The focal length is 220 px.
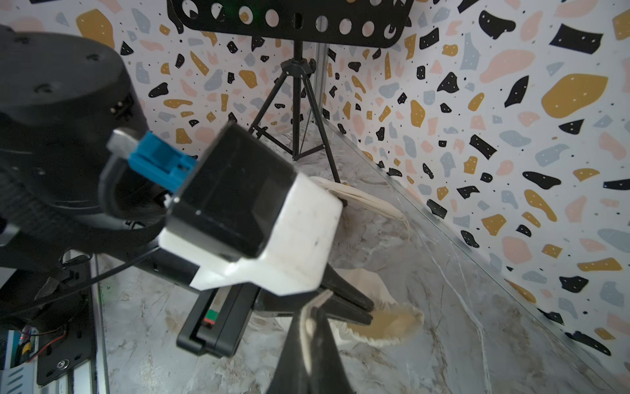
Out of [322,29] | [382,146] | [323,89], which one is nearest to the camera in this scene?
[322,29]

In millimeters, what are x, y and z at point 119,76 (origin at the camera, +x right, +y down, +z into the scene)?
(-80, -47, 93)

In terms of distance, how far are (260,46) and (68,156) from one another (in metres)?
0.64

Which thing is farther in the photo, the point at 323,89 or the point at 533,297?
the point at 323,89

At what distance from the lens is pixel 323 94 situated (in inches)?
31.51

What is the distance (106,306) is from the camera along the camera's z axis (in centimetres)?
41.2

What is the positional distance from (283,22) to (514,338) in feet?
2.27

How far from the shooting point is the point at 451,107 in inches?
18.57

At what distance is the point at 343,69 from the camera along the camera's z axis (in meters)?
0.68

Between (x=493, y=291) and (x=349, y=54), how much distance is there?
2.172ft

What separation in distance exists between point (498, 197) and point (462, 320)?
24.8 cm

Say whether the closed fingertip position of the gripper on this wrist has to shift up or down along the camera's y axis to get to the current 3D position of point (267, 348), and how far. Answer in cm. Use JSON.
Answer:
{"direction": "down", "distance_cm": 20.1}

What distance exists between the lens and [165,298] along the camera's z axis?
427 millimetres

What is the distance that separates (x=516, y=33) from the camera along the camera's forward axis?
35.6 cm

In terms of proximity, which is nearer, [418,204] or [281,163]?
[281,163]

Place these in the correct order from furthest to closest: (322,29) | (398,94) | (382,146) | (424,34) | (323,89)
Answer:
(323,89), (382,146), (398,94), (424,34), (322,29)

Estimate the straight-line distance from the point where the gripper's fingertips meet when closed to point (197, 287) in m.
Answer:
0.09

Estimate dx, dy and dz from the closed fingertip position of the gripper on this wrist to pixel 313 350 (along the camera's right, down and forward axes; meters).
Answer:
(0.000, -0.005, -0.026)

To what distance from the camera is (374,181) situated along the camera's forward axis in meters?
0.64

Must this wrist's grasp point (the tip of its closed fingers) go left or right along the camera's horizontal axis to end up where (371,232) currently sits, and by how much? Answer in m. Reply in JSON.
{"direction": "right", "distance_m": 0.151}

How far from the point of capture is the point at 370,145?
704 millimetres

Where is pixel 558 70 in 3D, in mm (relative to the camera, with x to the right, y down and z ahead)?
(377, -177, 334)

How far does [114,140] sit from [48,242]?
0.10 metres

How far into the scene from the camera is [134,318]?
40.4 cm

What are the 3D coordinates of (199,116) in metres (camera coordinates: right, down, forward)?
(-0.321, -0.213, 0.637)

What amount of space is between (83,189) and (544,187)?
1.988 feet
